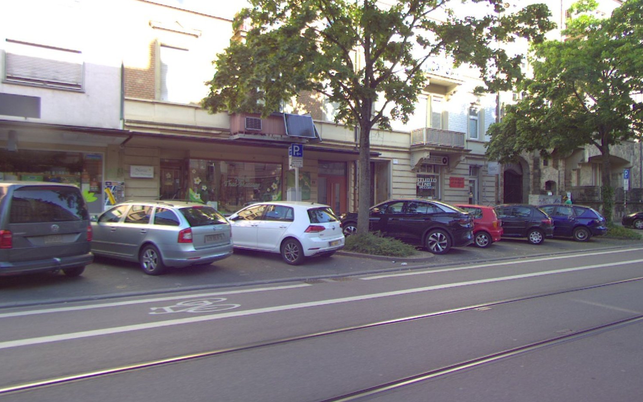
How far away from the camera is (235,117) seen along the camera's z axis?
54.0ft

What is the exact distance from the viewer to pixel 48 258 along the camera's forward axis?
7.37 m

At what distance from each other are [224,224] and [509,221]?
1184cm

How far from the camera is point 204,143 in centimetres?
1597

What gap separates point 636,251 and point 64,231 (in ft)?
52.1

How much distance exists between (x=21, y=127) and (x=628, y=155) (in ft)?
126

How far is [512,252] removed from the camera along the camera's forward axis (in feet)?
43.7

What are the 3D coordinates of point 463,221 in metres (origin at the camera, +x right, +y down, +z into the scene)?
(4.24, 0.59, 12.82)

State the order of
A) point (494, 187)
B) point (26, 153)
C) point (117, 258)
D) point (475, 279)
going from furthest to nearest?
point (494, 187)
point (26, 153)
point (117, 258)
point (475, 279)

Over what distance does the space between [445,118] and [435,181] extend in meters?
3.44

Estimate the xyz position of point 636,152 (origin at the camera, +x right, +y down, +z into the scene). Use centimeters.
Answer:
(2650, -398, 3632)

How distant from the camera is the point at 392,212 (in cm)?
1354

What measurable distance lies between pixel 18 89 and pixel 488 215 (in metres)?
16.1

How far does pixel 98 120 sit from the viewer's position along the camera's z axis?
14895 millimetres

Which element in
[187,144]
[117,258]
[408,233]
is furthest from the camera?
[187,144]

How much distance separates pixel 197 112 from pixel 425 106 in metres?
12.8

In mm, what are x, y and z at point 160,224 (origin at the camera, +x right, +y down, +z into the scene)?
(-3326, 465, 8732)

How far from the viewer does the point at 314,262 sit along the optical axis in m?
10.6

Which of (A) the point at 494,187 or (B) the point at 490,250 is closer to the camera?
(B) the point at 490,250

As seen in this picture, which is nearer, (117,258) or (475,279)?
(475,279)

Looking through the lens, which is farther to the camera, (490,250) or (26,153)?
(26,153)

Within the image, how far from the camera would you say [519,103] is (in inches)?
853

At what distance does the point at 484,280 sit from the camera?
27.2 ft
